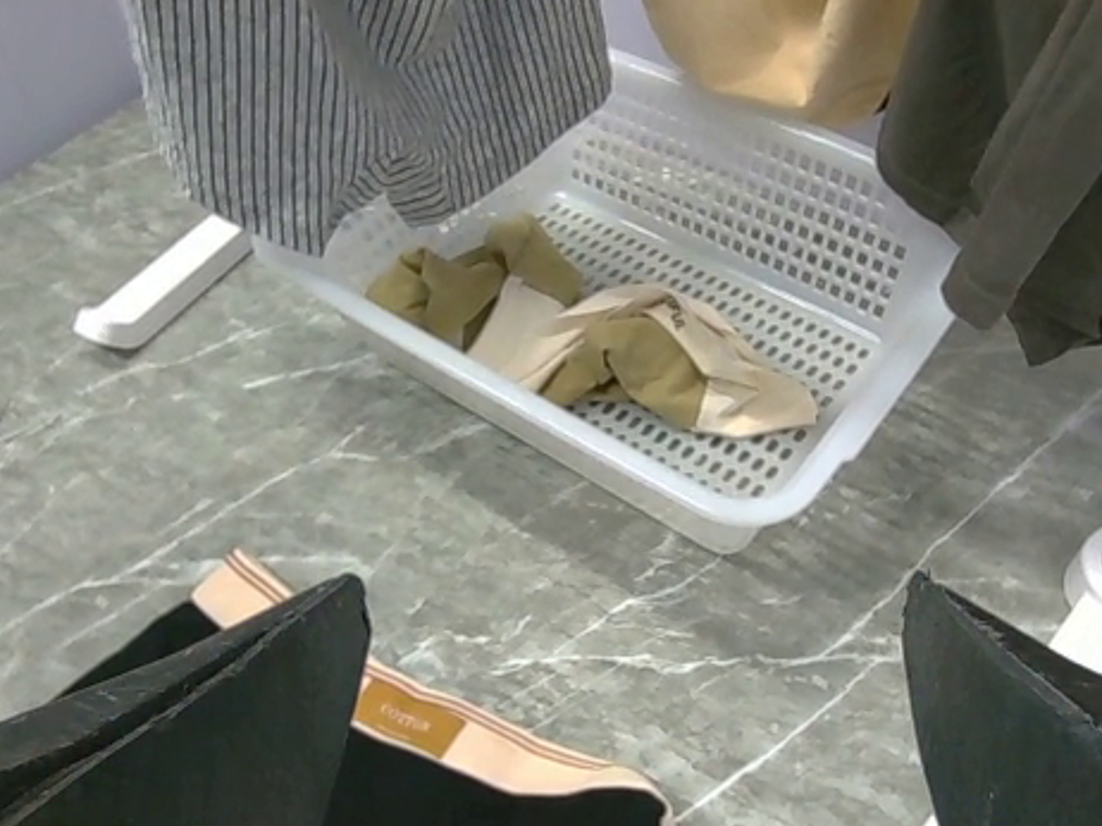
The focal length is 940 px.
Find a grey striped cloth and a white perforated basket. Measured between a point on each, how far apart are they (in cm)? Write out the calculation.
Grey striped cloth: at (335, 63), depth ≈ 42.1 cm
White perforated basket: at (700, 194), depth ≈ 61.8 cm
Difference across the image ≈ 17.3 cm
Depth difference = 61.8 − 42.1 = 19.7 cm
Distance = √(difference across the image² + depth difference²) = √(17.3² + 19.7²) = 26.2 cm
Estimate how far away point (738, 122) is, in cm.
57.4
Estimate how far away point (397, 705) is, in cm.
46.0
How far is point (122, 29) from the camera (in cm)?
74.3
